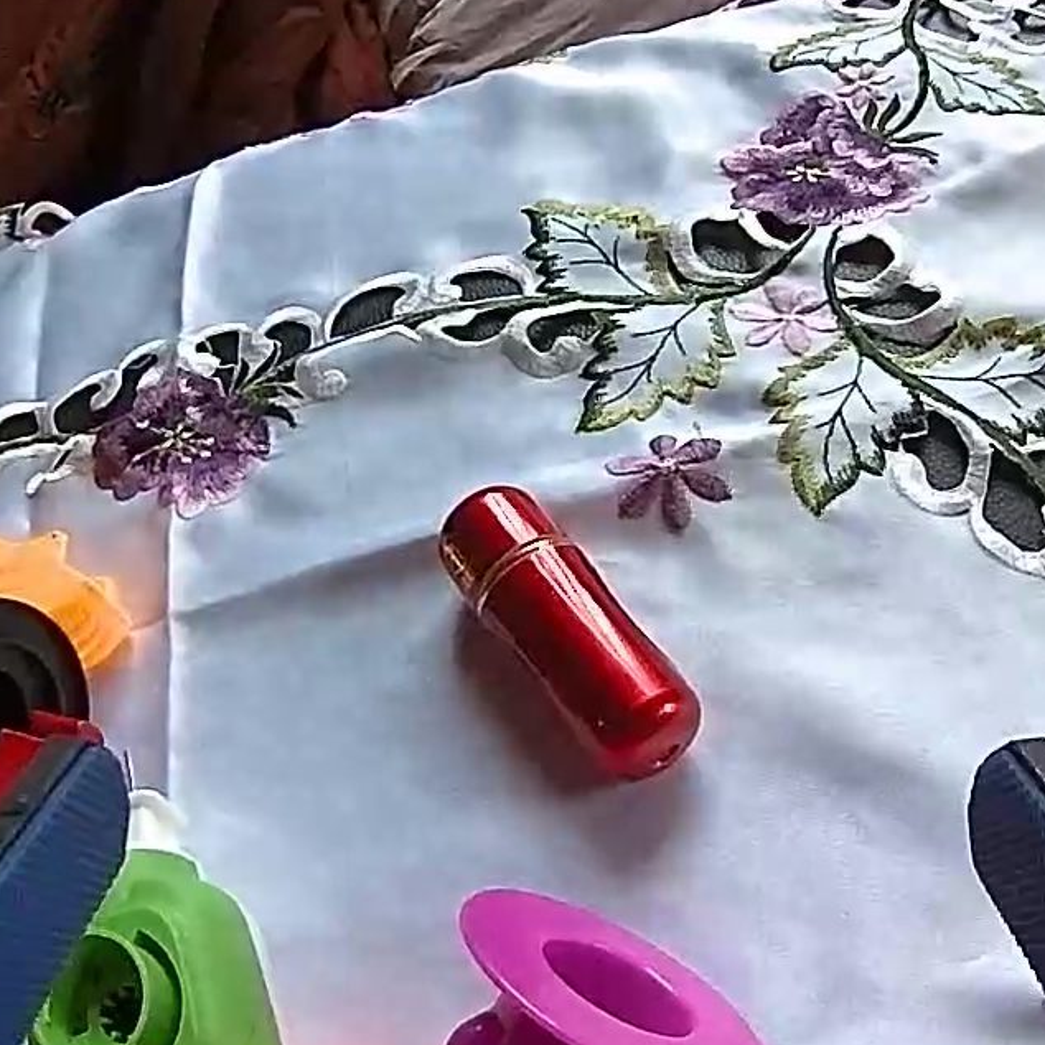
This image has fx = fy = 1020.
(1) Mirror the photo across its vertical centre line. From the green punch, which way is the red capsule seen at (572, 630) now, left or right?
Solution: left
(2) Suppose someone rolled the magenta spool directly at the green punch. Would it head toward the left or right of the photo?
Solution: left
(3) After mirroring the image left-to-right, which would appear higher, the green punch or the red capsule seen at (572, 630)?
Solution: the red capsule
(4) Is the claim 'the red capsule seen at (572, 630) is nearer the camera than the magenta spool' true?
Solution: no
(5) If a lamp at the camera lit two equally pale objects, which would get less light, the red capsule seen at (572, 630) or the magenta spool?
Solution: the red capsule
